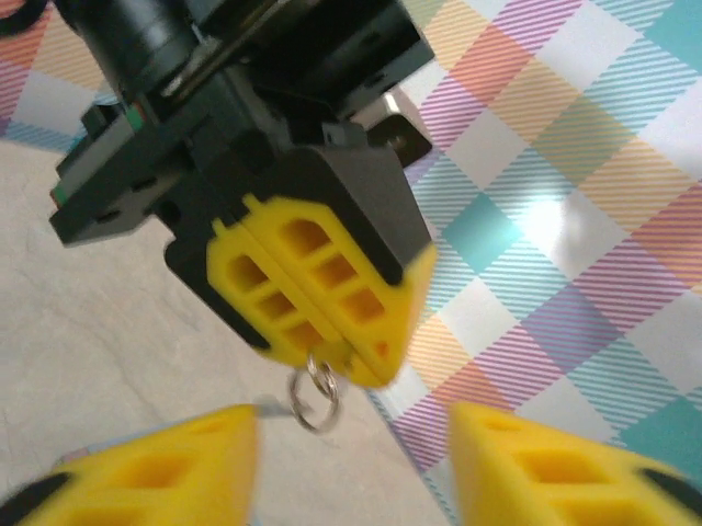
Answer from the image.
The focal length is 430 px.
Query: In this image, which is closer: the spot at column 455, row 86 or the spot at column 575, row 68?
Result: the spot at column 575, row 68
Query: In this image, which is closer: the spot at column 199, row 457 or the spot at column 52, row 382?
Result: the spot at column 199, row 457
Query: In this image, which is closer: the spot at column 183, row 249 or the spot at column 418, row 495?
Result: the spot at column 183, row 249
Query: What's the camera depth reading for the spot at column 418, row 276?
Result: 0.105 m
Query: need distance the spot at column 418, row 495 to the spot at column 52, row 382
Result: 0.480 m
